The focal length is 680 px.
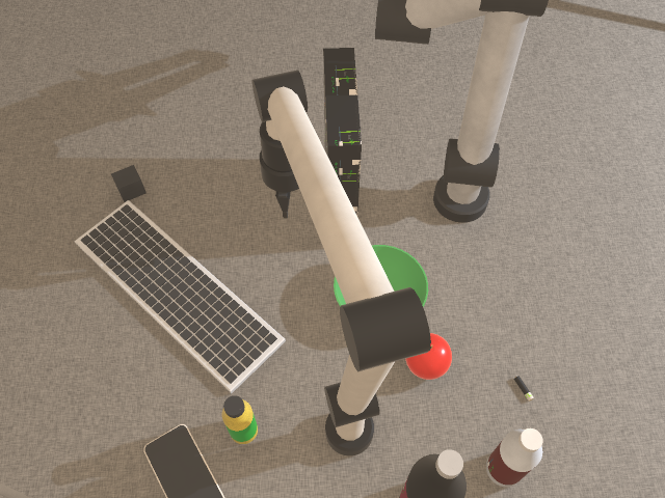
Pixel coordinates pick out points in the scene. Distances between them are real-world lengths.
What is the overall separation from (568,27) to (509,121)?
0.34 meters

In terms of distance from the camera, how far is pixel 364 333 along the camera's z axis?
567 mm

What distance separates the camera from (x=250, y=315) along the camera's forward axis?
1.20 m

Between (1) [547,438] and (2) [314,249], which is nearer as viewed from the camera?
(1) [547,438]

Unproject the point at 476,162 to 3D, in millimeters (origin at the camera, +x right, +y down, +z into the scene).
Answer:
(253, -153, 1195)

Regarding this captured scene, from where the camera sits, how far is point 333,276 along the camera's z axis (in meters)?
1.26

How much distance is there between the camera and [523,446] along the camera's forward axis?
93.1 centimetres

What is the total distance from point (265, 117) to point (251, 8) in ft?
2.67

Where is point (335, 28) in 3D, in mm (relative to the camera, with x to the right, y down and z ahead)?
(6, -519, 1596)

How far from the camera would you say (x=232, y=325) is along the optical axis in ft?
3.92

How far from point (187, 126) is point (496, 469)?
91.5 centimetres

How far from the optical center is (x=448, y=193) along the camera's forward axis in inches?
51.46

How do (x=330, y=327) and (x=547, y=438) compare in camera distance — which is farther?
(x=330, y=327)

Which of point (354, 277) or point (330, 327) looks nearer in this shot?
point (354, 277)

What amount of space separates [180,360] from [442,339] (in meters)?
0.45

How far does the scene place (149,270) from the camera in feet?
4.09

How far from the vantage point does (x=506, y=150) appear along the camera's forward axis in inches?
55.48
